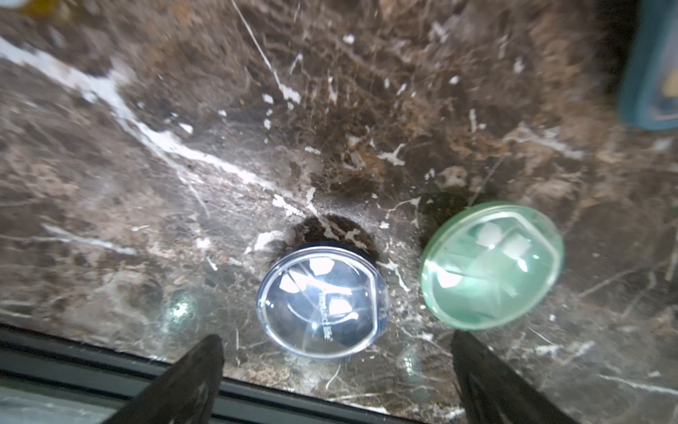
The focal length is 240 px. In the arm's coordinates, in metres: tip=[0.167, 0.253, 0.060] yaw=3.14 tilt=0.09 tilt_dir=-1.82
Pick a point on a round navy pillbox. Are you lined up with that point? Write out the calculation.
Round navy pillbox: pixel (322, 300)
Spot straight below the gripper: (338, 279)
Gap right in the picture ≈ -0.009 m
Gap up in the picture ≈ -0.013 m
Picture right, in the arm's axes = (cos(yaw), sin(yaw)) = (cos(3.14), sin(3.14)) = (-1.000, 0.002)
Picture up, in the arm's axes = (-sin(yaw), cos(yaw)) = (-0.002, -1.000)
Move = gap right × picture right + gap up × picture up = -0.009 × (-1.000, 0.002) + (-0.013) × (-0.002, -1.000) = (0.009, 0.013) m
New position = tip + move = (0.167, 0.253) + (0.009, 0.013) = (0.176, 0.266) m
Distance to move = √(0.009² + 0.013²) = 0.016 m
Lined up (within 0.02 m)? 0.016 < 0.02, so yes
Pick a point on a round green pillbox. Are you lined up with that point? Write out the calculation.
Round green pillbox: pixel (492, 264)
Spot straight below the gripper: (338, 279)
Gap right in the picture ≈ 0.089 m
Gap up in the picture ≈ 0.005 m
Picture right, in the arm's axes = (cos(yaw), sin(yaw)) = (cos(3.14), sin(3.14)) = (-1.000, 0.002)
Picture up, in the arm's axes = (-sin(yaw), cos(yaw)) = (-0.002, -1.000)
Move = gap right × picture right + gap up × picture up = 0.089 × (-1.000, 0.002) + 0.005 × (-0.002, -1.000) = (-0.089, -0.005) m
New position = tip + move = (0.167, 0.253) + (-0.089, -0.005) = (0.078, 0.248) m
Distance to move = √((-0.089)² + (-0.005)²) = 0.089 m
Lined up (within 0.02 m)? 0.089 ≥ 0.02, so no
